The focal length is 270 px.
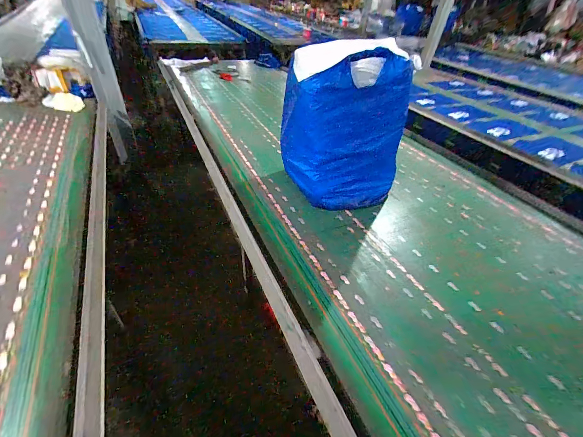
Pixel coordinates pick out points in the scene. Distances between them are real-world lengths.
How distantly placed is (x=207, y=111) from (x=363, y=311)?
1.891 metres

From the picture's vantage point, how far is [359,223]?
108.8cm

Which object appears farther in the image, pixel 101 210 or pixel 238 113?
pixel 238 113

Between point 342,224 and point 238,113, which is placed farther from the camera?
point 238,113

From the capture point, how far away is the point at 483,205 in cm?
136.2

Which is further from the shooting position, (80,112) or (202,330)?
(80,112)

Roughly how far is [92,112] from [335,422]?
7.191ft

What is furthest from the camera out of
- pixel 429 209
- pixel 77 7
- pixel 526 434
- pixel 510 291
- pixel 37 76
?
pixel 37 76

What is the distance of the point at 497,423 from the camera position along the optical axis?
0.600m

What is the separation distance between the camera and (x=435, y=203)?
1.205m

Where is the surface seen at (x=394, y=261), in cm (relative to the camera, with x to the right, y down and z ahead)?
(35.2, 14.6, 94.1)

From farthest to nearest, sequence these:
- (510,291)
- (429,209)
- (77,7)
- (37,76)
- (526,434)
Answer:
(37,76)
(77,7)
(429,209)
(510,291)
(526,434)

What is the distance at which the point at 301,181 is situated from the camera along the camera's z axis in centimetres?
115.4

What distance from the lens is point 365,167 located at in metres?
1.066

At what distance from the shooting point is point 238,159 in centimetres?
145.4

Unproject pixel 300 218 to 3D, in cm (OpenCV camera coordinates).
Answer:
(3.5, -0.1, 110.2)

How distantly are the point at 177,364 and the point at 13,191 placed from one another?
1059 mm

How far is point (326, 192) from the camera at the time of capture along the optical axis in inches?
43.58

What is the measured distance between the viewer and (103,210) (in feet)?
3.450

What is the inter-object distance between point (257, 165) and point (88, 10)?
161.4cm

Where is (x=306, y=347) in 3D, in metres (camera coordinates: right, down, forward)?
(0.038, 0.327, 0.698)

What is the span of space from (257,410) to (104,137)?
1.617 m

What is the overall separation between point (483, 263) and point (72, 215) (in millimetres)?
1522
